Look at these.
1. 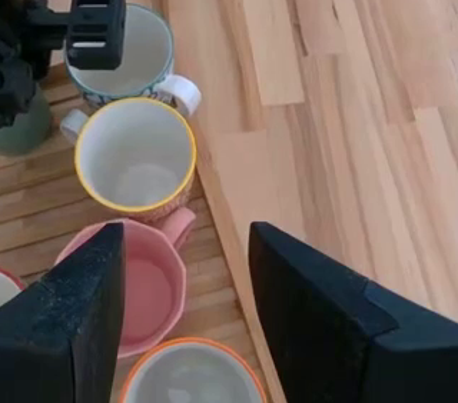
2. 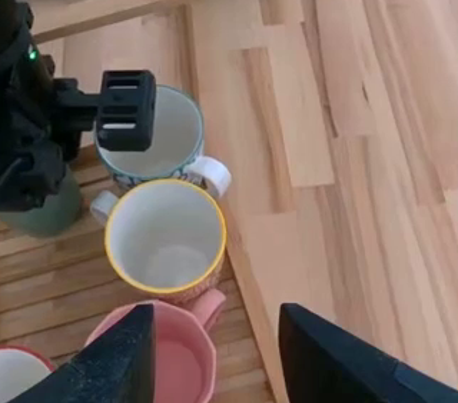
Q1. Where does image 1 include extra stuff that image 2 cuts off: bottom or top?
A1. Bottom.

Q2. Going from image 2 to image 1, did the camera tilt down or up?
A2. Down.

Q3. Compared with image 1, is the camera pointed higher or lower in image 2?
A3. Higher.

